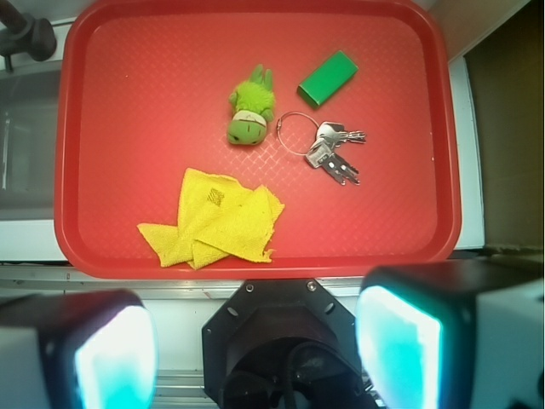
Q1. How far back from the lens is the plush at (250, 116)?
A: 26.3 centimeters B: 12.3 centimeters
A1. A

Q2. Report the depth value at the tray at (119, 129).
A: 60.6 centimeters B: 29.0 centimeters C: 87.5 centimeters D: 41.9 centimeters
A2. B

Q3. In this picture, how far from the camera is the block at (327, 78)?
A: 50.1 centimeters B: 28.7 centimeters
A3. B

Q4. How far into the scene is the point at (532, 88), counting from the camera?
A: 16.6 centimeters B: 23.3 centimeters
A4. B

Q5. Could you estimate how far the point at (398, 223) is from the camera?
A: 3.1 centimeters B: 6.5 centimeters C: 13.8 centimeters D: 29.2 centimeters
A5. D

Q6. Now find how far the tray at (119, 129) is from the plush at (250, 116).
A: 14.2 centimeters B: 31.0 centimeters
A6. A

